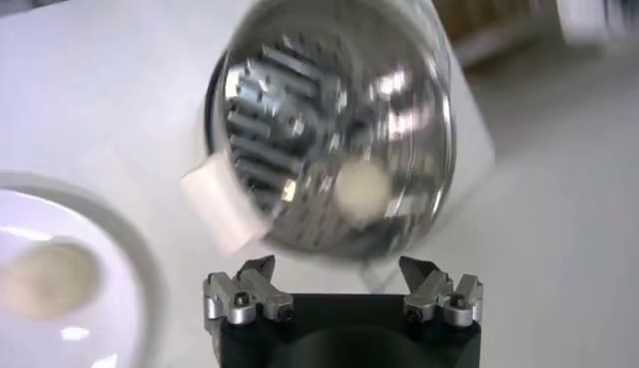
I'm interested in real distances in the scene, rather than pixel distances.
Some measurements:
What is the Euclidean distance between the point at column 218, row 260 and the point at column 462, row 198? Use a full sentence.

The actual distance between the point at column 218, row 260 and the point at column 462, row 198 is close to 17.3 inches.

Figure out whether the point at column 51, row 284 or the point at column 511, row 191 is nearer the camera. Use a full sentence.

Checking the point at column 511, row 191 against the point at column 51, row 284, the one with less depth is the point at column 51, row 284.

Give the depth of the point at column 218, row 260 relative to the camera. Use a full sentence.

Along the camera's viewing axis, the point at column 218, row 260 is 18.4 inches out.

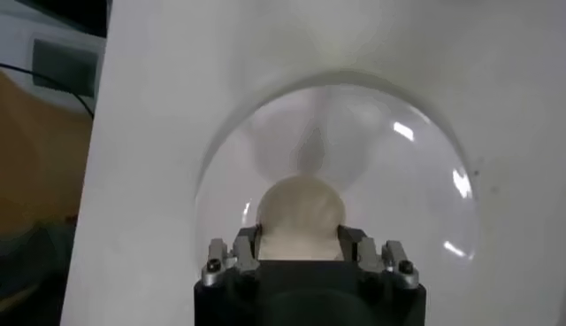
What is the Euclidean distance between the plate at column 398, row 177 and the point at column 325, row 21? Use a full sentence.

The actual distance between the plate at column 398, row 177 and the point at column 325, row 21 is close to 7.7 inches.

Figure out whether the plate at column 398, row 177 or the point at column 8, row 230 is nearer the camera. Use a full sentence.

Checking the point at column 8, row 230 against the plate at column 398, row 177, the one with less depth is the plate at column 398, row 177.

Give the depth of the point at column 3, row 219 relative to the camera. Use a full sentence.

Along the camera's viewing axis, the point at column 3, row 219 is 42.2 inches out.

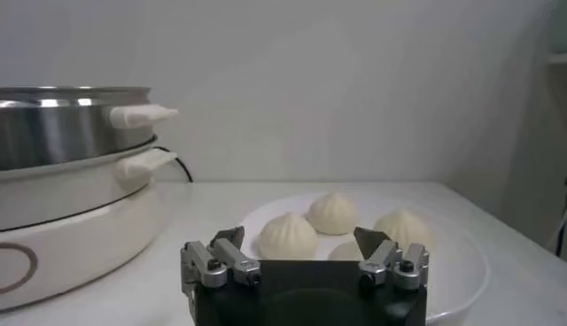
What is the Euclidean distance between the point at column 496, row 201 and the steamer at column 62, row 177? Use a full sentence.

The actual distance between the point at column 496, row 201 and the steamer at column 62, row 177 is close to 34.5 inches.

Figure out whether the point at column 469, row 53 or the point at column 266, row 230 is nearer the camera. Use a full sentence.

Checking the point at column 266, row 230 against the point at column 469, row 53, the one with less depth is the point at column 266, row 230.

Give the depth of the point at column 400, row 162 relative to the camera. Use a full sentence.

Along the camera's viewing axis, the point at column 400, row 162 is 26.9 inches out.

